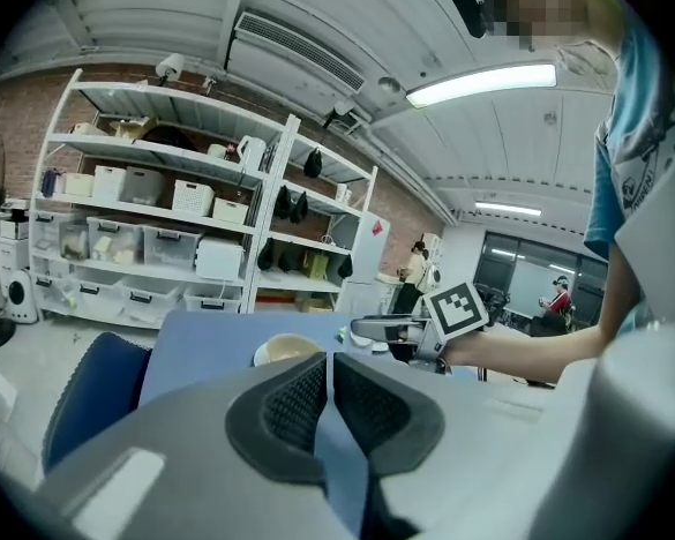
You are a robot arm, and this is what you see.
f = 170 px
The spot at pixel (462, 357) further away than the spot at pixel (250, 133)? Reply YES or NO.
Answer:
NO
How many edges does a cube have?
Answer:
Twelve edges
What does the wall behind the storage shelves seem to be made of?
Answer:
It seems to be made of brick.
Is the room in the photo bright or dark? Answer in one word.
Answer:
Bright
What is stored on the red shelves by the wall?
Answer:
The shelves are white; they hold bins and boxes.
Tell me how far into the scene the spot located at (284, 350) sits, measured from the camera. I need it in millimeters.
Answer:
321
